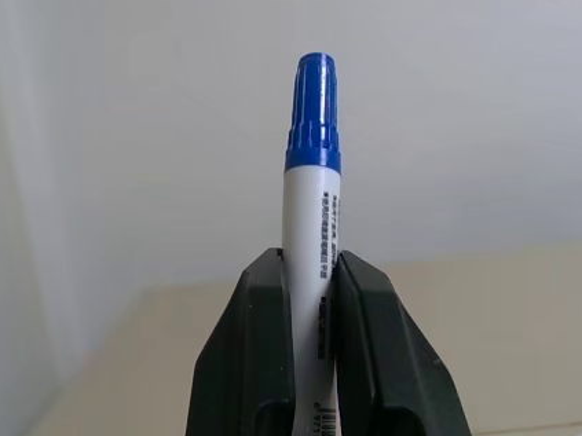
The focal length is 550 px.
Of point (279, 343) and point (551, 66), the camera is closer to point (279, 343).
The distance between the camera and point (432, 244) comes out to 38.3 inches.
Of point (255, 355) and point (14, 314), the lower depth value goes to point (255, 355).
As the crow flies, point (551, 66) to point (324, 124) is 36.9 inches.
Point (324, 124) is at a depth of 5.1 inches.
